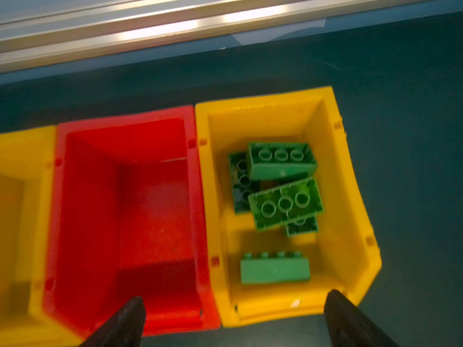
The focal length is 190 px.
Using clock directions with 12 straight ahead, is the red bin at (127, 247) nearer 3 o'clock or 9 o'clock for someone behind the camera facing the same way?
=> 9 o'clock
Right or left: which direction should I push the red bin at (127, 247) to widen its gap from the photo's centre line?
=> Left
